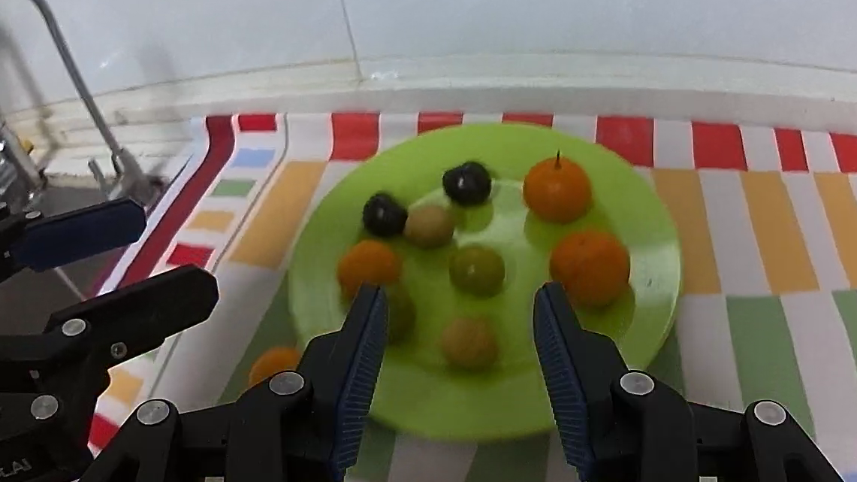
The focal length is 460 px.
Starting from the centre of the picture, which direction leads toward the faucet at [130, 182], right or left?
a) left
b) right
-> a) left
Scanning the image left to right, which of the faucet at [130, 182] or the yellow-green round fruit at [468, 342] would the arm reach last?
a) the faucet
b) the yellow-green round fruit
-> b) the yellow-green round fruit
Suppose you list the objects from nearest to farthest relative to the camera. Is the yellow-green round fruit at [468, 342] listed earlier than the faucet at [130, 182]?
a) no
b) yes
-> b) yes
